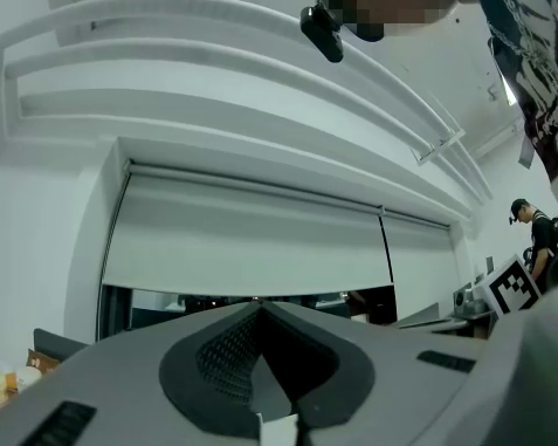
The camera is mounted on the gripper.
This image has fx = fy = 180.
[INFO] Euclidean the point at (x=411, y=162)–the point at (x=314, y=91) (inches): 44.5
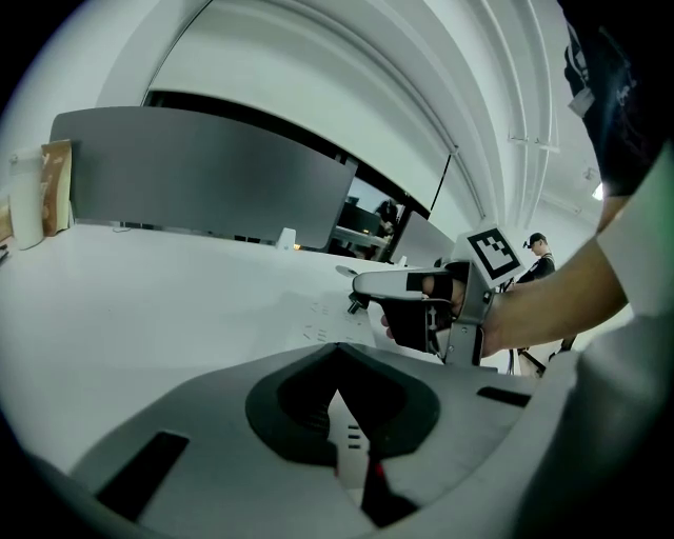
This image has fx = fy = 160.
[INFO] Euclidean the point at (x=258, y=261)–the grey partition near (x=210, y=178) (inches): 7.9
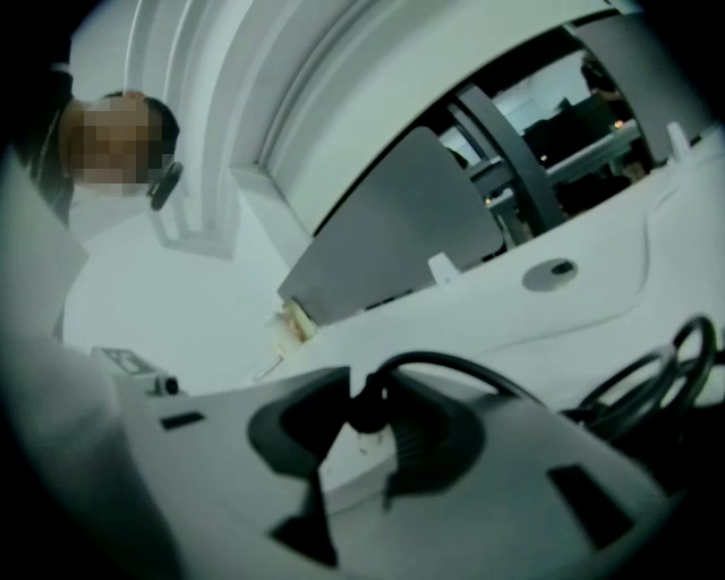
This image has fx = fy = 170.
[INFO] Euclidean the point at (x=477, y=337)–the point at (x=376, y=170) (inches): 12.0
